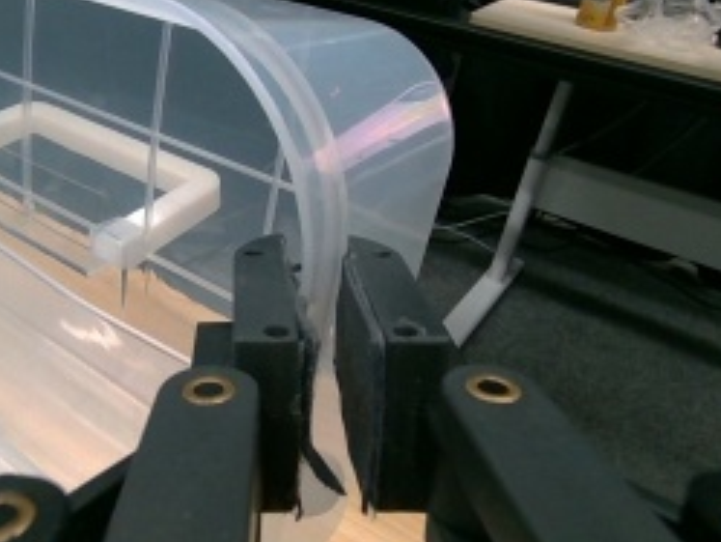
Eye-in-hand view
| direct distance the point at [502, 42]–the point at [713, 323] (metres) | 1.15 |
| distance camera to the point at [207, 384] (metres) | 0.07 |
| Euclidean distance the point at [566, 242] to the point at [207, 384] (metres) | 2.00 |
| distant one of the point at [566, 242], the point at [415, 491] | point at [566, 242] |
